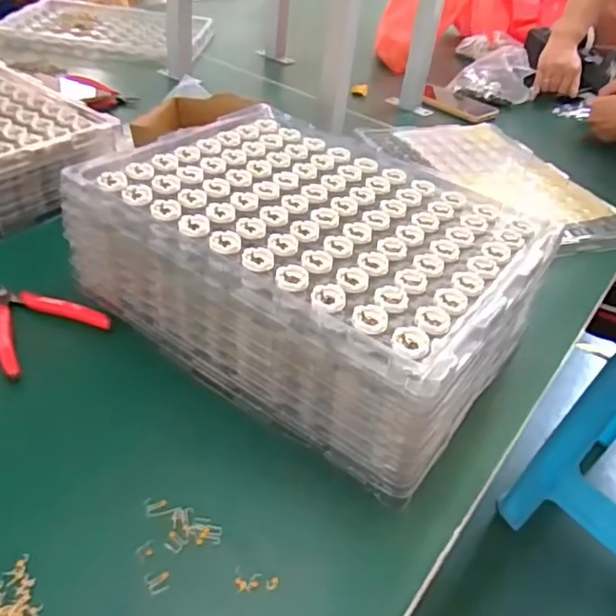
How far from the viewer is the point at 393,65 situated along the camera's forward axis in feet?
3.978

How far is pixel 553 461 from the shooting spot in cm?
117.7

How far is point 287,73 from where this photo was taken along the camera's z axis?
1188mm

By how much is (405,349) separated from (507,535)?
1037mm

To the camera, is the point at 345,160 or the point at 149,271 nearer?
the point at 149,271

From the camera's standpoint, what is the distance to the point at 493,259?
0.449 m

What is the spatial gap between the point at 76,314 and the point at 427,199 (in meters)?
0.326

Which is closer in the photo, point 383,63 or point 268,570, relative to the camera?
point 268,570

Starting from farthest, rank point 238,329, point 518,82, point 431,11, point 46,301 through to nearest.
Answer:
point 518,82
point 431,11
point 46,301
point 238,329

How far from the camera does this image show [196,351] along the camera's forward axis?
465 mm

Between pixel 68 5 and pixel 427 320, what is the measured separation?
4.245 feet

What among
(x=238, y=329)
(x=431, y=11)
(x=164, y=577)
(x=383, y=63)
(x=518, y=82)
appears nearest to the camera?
(x=164, y=577)

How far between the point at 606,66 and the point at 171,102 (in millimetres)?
914

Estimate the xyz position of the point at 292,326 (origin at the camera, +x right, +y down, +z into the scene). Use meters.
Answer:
(-0.010, 0.011, 0.381)

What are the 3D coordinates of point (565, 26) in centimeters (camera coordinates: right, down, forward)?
(52.1, -57.2, 115.3)

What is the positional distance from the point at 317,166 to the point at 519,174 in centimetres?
41.3

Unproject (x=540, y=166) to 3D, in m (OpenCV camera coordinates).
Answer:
(0.341, -0.209, 0.843)

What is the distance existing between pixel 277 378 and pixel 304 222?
12.9 cm

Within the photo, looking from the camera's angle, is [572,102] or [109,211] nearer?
[109,211]

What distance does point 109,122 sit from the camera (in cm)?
65.0

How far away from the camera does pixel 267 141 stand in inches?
22.79

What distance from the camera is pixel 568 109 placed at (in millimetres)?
1120

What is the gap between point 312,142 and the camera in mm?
585
